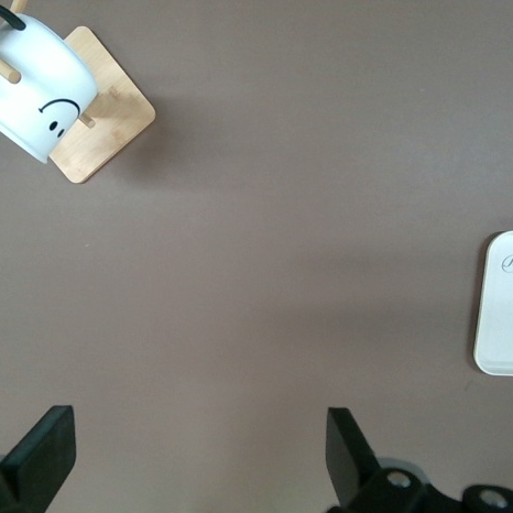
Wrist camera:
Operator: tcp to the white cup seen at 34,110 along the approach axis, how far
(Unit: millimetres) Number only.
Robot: 191
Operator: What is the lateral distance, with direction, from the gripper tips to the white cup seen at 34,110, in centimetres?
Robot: 14.5 to the left
